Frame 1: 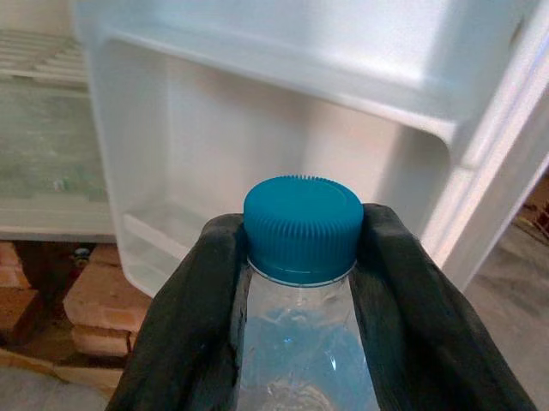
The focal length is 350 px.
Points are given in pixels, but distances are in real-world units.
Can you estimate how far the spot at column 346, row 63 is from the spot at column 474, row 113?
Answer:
0.105 m
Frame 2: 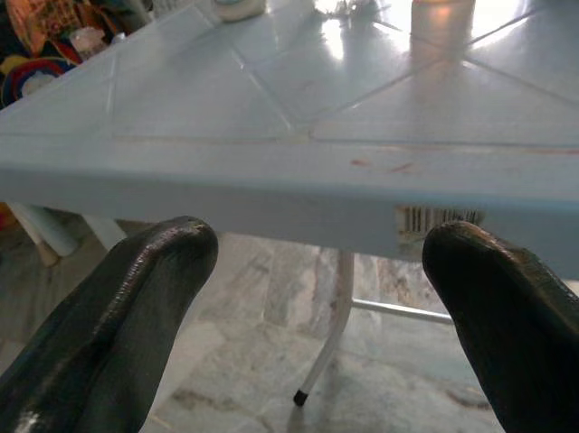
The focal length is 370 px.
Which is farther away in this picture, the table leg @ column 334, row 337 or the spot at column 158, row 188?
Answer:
the table leg @ column 334, row 337
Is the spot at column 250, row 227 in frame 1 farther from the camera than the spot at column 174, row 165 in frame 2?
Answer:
no
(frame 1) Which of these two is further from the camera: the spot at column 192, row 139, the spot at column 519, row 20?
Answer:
the spot at column 192, row 139
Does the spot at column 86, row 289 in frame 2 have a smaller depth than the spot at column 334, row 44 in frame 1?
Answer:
yes
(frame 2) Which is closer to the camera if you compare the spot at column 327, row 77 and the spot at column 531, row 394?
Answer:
the spot at column 531, row 394
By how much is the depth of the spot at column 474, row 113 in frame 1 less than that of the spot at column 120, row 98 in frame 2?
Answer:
0.107 m
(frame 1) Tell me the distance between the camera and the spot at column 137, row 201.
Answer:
0.430 m
